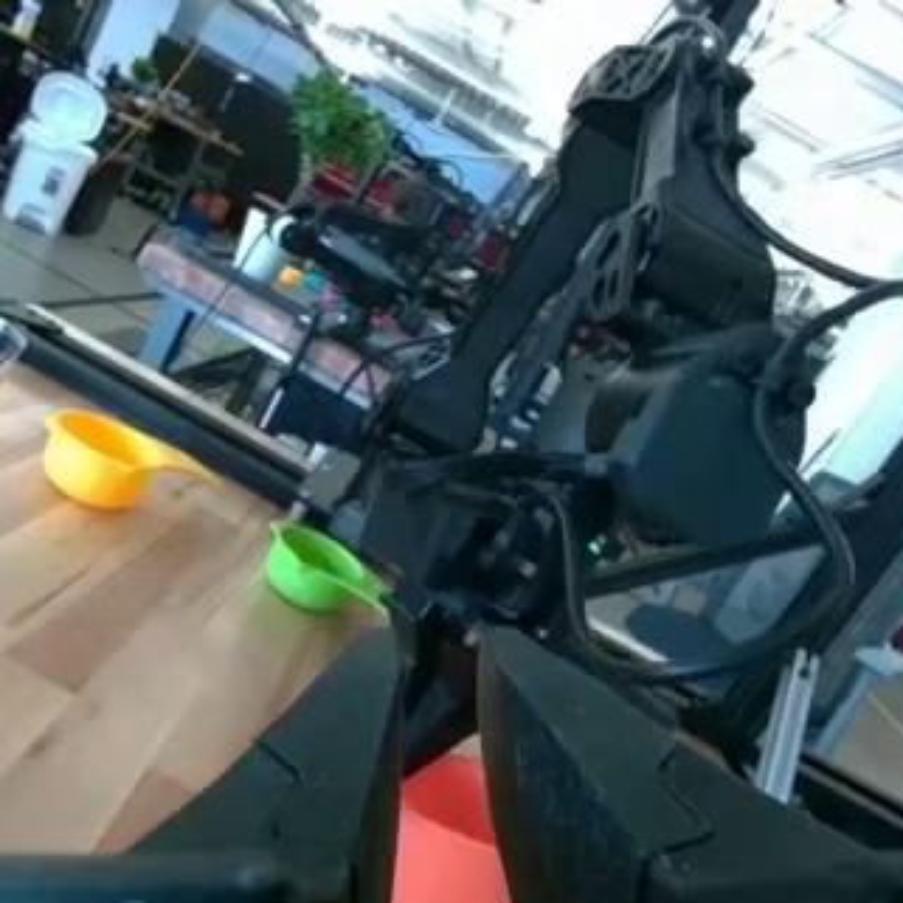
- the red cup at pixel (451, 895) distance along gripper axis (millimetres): 176
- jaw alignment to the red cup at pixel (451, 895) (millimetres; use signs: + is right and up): 21, -196
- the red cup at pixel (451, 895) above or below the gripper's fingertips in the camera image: below
